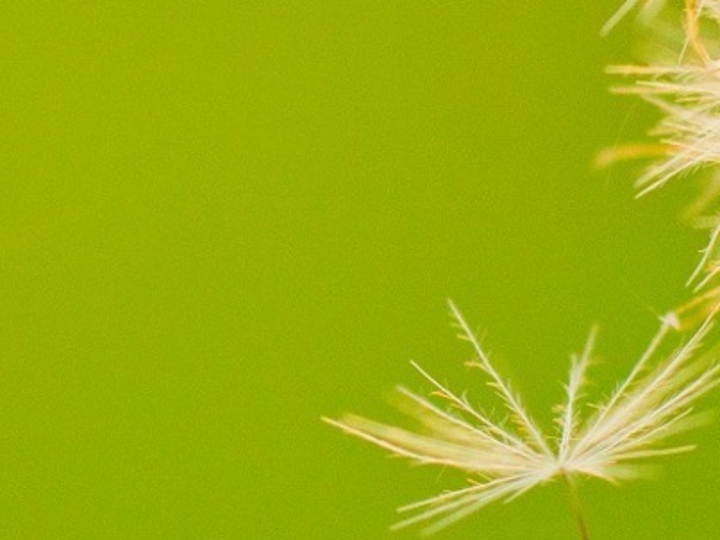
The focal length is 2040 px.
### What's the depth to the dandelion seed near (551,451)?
Maybe 76 mm.

